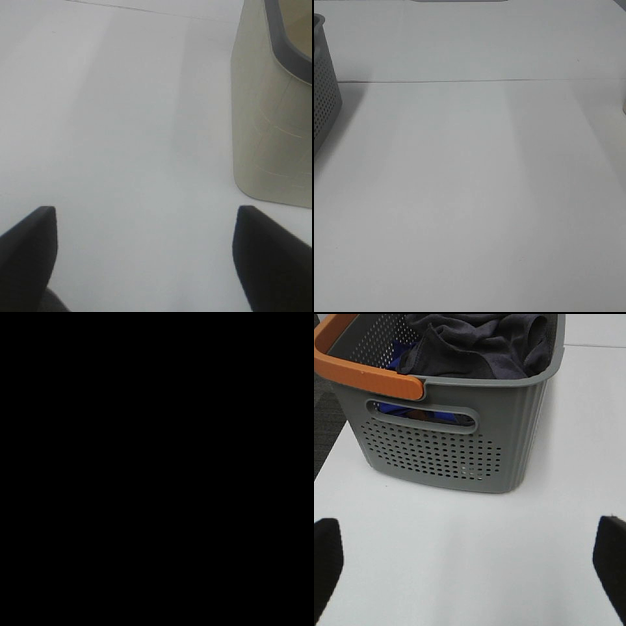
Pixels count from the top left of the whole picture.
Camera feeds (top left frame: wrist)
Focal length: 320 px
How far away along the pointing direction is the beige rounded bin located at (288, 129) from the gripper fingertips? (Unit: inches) 7.2
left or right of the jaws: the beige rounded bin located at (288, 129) right
